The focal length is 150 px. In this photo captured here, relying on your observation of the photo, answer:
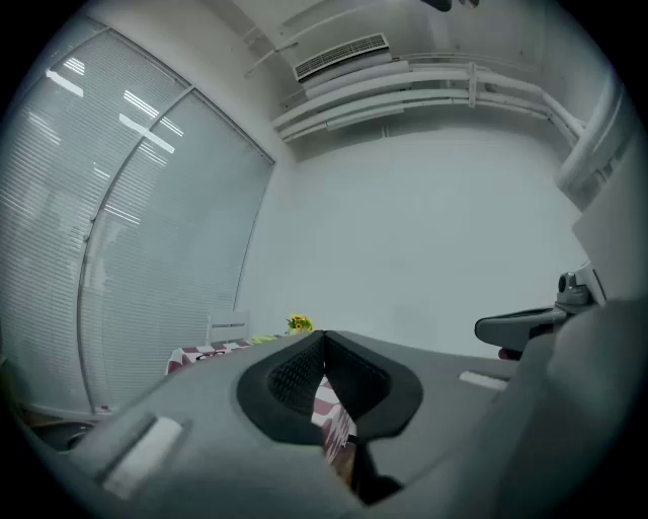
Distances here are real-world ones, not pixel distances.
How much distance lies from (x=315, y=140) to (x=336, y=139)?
361 millimetres

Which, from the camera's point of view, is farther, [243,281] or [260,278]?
[260,278]

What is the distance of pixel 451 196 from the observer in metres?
0.86

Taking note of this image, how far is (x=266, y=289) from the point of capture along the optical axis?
133.6cm

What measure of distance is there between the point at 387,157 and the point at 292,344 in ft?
5.20

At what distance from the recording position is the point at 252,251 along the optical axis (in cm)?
127.3

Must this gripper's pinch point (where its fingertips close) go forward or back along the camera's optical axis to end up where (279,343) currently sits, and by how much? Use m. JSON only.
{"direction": "back", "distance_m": 0.023}

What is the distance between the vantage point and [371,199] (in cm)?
114.3

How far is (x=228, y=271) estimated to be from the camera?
109.5cm

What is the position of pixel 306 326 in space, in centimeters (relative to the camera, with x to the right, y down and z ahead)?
(-11.8, 46.4, 96.8)

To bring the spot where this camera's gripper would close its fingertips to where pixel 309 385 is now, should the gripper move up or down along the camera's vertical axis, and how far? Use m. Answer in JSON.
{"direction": "down", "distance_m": 0.028}

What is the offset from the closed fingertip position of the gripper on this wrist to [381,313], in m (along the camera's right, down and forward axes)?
(0.345, 0.292, 0.768)

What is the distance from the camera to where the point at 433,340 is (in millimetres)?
700

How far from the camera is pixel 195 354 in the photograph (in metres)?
0.42

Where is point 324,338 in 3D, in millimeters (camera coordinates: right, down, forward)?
(0, 57, 100)

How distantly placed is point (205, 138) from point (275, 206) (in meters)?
0.89

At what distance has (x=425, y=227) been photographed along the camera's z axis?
89.7 cm

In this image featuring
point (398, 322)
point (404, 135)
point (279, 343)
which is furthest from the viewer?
point (404, 135)

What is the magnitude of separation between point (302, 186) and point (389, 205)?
964mm

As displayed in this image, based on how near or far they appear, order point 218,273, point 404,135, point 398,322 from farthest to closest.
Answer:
point 404,135 → point 218,273 → point 398,322

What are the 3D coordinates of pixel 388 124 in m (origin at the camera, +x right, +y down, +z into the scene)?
(0.727, -1.514, 1.322)

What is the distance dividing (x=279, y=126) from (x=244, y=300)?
1942 millimetres

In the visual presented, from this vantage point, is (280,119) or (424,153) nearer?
(424,153)

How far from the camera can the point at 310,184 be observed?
1511mm

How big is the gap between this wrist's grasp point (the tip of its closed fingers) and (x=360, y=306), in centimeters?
90.4

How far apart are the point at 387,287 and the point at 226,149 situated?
1635 millimetres
